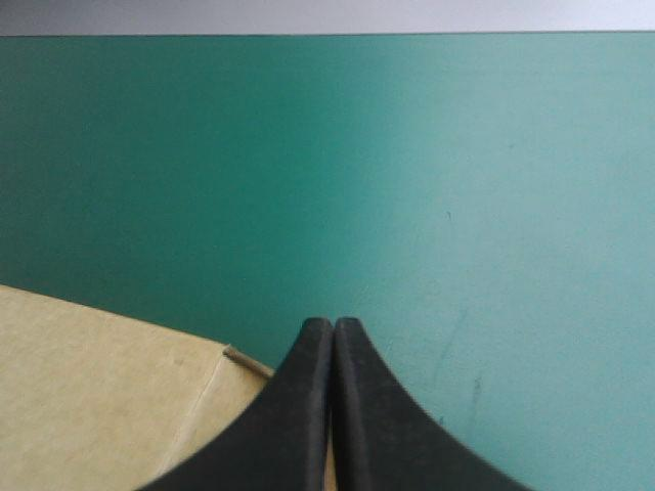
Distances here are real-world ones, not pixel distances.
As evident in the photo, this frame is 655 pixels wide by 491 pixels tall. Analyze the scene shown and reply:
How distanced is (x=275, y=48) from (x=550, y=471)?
489 mm

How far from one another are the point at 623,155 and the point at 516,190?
9.0 centimetres

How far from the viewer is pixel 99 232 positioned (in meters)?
0.544

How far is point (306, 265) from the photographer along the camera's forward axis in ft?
1.523

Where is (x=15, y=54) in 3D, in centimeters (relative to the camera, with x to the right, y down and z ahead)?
(-43.8, -23.6, 72.0)

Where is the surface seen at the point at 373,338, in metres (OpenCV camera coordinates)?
(0.039, 0.097, 0.420)

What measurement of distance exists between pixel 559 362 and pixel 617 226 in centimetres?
12.0

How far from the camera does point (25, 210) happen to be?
0.587 m

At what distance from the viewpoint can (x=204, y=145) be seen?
557 mm

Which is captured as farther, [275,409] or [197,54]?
[197,54]

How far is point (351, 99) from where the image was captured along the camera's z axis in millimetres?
533

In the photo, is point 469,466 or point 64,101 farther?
point 64,101

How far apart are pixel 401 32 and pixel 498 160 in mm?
191

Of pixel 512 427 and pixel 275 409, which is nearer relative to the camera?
pixel 275 409

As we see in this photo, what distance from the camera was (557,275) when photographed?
40.3 cm

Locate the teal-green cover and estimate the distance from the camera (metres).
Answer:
[408, 153], 0.487 metres

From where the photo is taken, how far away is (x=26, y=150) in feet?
2.065

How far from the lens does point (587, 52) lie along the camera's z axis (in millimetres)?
481
